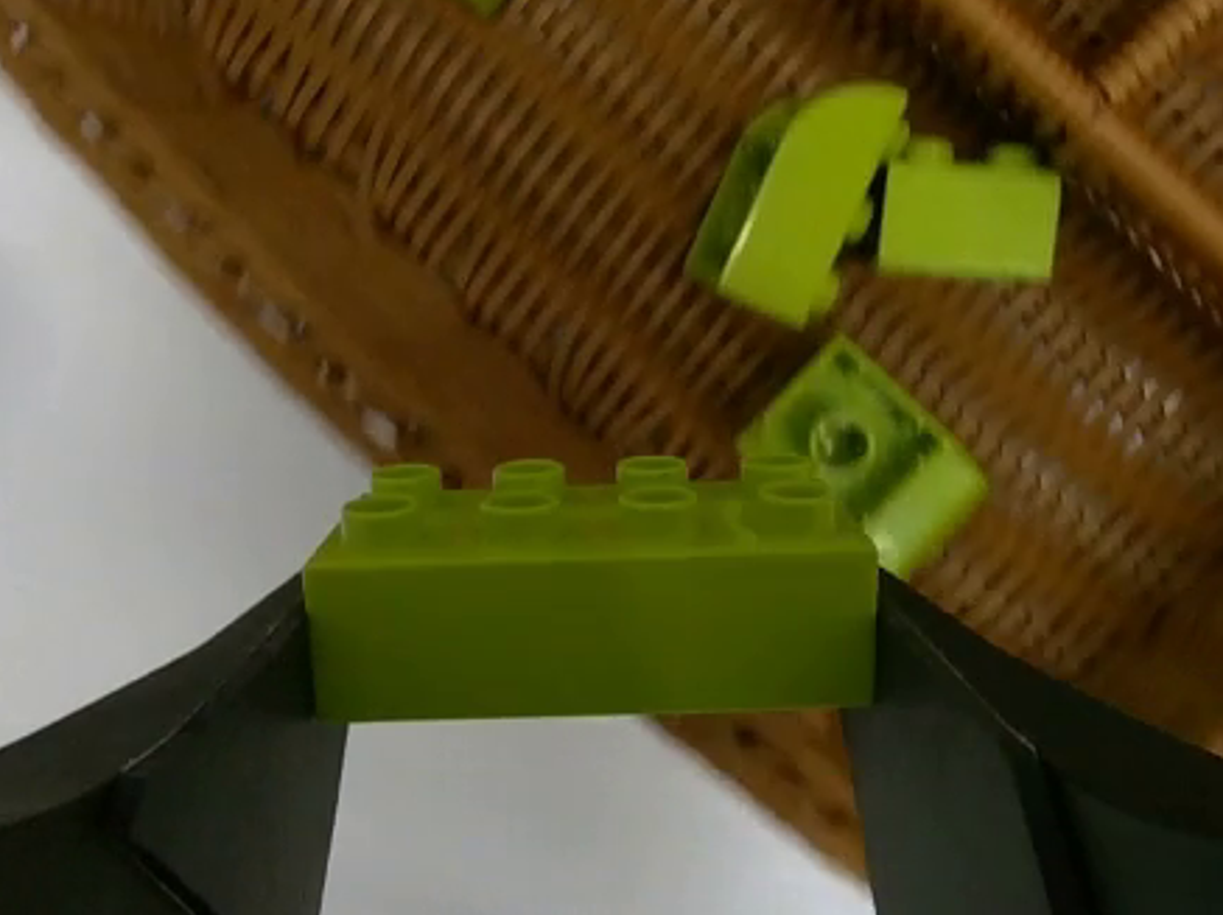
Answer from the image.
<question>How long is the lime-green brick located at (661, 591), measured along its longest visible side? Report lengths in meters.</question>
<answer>That's around 0.063 m.</answer>
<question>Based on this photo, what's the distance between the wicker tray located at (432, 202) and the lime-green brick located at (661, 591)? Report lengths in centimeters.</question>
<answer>Just about 15.8 cm.</answer>
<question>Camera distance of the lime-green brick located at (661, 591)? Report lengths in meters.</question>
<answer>Somewhere near 0.120 m.</answer>
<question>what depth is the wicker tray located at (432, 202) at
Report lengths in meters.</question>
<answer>I'd say 0.254 m.</answer>
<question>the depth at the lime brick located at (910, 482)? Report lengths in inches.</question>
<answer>Roughly 8.7 in.</answer>
